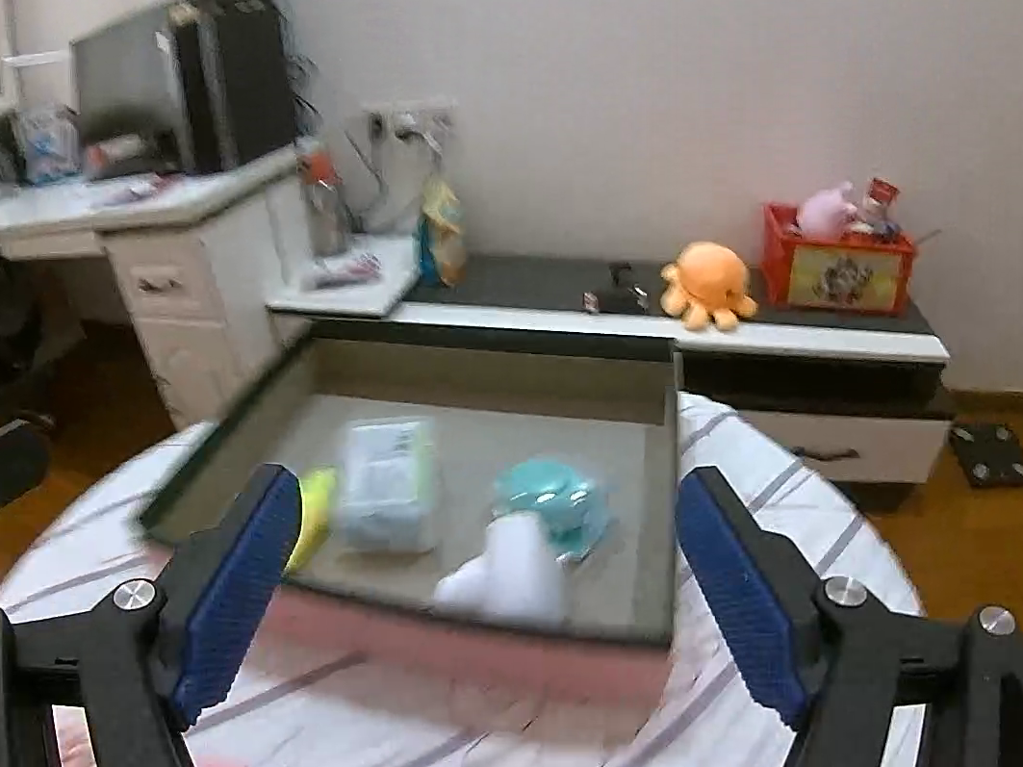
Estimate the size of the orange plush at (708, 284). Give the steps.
True span ≈ 15.2 cm
Opposite edges: (708, 320), (710, 242)
Span in pixels = √((710 − 708)² + (320 − 242)²) = 78 px
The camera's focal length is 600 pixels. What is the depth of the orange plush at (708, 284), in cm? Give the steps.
Depth = focal length × true span ÷ span in pixels = 600 × 15.2 ÷ 78 = 116.9 cm
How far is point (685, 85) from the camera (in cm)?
118.6
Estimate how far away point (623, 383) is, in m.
0.41
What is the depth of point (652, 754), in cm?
19.7
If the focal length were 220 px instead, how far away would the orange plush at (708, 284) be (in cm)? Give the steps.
Depth = focal length × true span ÷ span in pixels = 220 × 15.2 ÷ 78 = 42.9 cm
